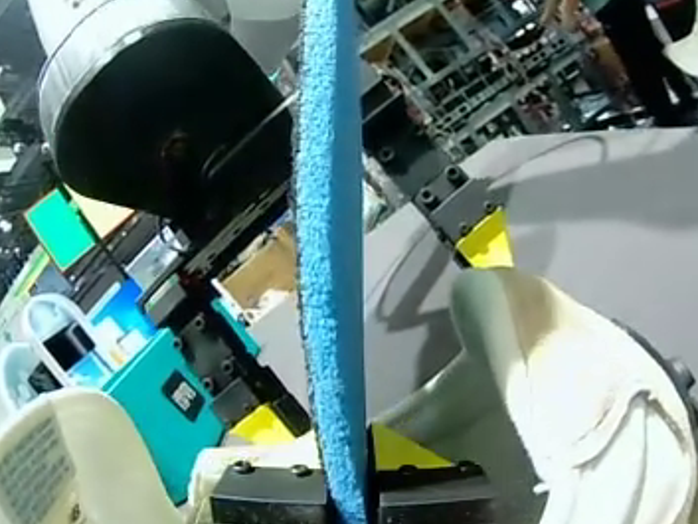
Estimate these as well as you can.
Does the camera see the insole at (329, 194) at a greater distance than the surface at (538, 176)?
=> no
